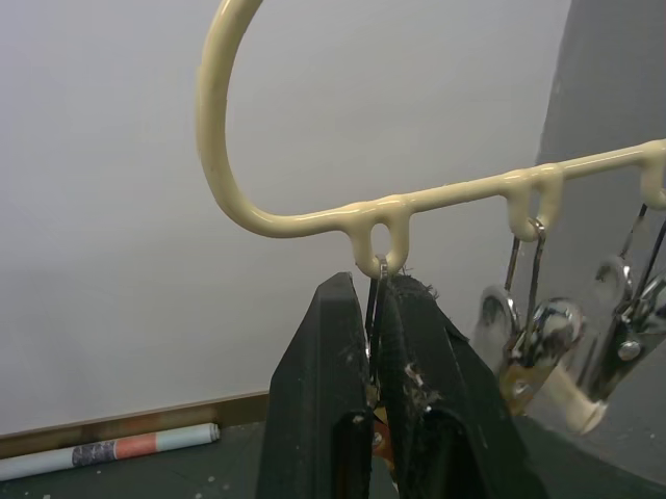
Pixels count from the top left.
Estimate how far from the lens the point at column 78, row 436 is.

980mm

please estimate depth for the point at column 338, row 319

78mm

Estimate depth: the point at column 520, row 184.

105mm

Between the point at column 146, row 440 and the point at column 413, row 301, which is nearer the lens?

The point at column 413, row 301

